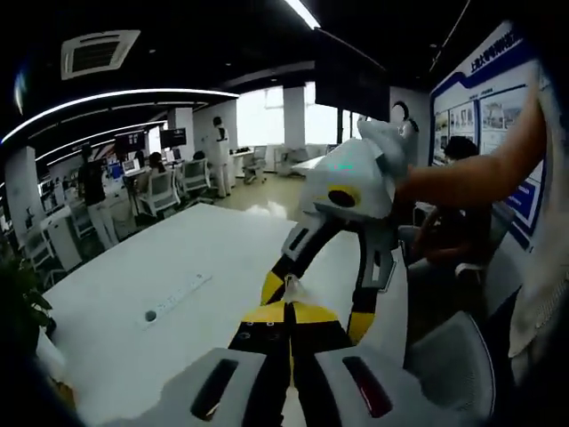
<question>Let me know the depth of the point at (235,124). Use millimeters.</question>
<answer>The depth of the point at (235,124) is 5346 millimeters.</answer>
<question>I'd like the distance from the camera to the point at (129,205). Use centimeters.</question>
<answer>In this image, the depth of the point at (129,205) is roughly 214.5 centimeters.</answer>
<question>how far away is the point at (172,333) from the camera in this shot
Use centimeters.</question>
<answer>Seen from the camera, the point at (172,333) lies at a depth of 32.3 centimeters.</answer>
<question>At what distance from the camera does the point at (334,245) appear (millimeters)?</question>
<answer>The camera sees the point at (334,245) at a depth of 683 millimeters.</answer>
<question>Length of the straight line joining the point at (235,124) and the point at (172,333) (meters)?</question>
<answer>The point at (235,124) and the point at (172,333) are 6.095 meters apart.</answer>
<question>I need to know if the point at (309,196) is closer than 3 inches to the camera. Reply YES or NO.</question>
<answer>NO.</answer>
